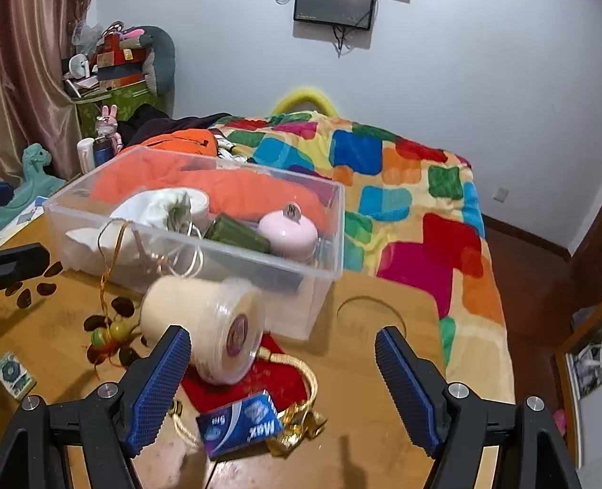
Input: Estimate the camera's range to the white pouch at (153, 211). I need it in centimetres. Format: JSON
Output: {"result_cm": 21.3}
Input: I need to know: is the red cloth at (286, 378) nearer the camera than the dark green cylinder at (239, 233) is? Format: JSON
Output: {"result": true}
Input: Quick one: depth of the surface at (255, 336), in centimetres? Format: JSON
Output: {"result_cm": 19.0}
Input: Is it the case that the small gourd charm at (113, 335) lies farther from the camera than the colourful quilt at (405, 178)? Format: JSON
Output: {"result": false}
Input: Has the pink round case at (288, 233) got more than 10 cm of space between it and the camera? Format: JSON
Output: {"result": true}
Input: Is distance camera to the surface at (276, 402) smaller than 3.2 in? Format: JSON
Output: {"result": false}
